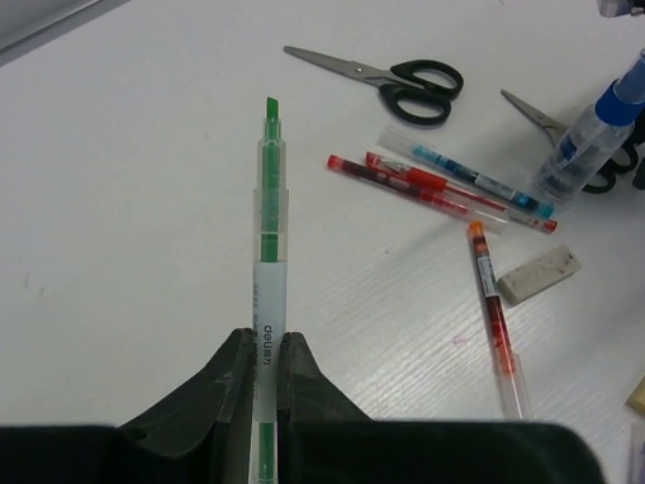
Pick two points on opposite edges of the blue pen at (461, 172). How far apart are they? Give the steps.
True size ≈ 14.0 cm
Opposite edges: (382, 133), (548, 216)
Size in pixels = √((548 - 382)² + (216 - 133)²) = 186 px
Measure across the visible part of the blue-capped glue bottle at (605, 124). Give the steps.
True size ≈ 2.9 cm
Opposite edges: (586, 109), (625, 140)
Size in pixels = √((625 - 586)² + (140 - 109)²) = 50 px
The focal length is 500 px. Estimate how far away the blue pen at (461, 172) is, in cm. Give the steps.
Depth = focal length · true size / size in pixels = 500 · 14.0 / 186 = 37.6 cm
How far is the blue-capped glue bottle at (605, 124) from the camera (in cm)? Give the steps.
Depth = focal length · true size / size in pixels = 500 · 2.9 / 50 = 29.0 cm
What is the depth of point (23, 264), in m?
0.38
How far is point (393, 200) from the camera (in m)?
0.37
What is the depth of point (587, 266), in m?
0.34
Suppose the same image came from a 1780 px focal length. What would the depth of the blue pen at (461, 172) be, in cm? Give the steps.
Depth = focal length · true size / size in pixels = 1780 · 14.0 / 186 = 134.0 cm
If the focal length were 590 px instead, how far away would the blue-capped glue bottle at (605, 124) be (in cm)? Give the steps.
Depth = focal length · true size / size in pixels = 590 · 2.9 / 50 = 34.2 cm
